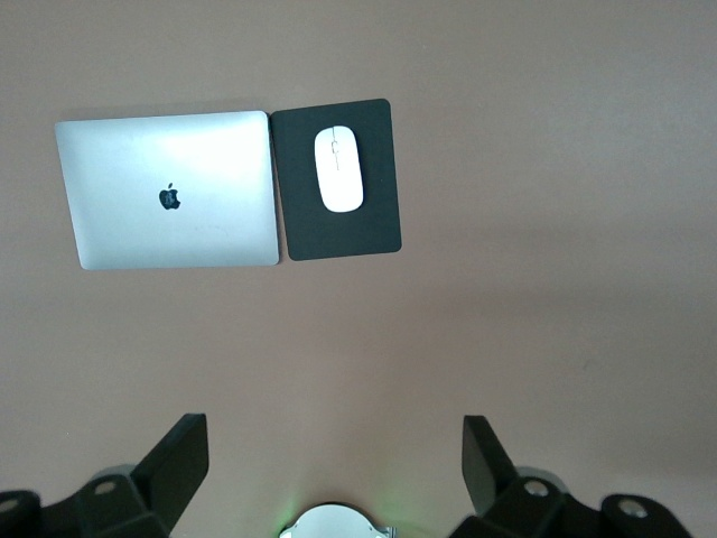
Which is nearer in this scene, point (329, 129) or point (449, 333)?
point (329, 129)

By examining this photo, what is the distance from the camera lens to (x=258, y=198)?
0.60 metres

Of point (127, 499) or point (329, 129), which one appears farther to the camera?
point (329, 129)

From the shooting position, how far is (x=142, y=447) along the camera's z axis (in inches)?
28.17

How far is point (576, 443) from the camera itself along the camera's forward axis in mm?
675

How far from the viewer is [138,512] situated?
0.293ft

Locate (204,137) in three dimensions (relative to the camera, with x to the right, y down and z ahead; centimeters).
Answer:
(-21.4, -18.6, 58.8)

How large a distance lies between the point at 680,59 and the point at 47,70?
2.728 feet

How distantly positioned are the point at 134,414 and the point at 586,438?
0.72 meters

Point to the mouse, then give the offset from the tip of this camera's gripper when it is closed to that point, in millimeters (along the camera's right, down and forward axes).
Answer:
[338,168], offset (-21, -204, 422)

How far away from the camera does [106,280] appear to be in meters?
0.65

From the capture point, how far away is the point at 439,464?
0.70 m

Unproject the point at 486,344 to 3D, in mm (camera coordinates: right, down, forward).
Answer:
(186, 105, 645)

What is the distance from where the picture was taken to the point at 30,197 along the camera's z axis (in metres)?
0.63

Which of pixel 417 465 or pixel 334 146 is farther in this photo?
pixel 417 465

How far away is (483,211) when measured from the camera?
60.1 cm

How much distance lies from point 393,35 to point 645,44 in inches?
12.53
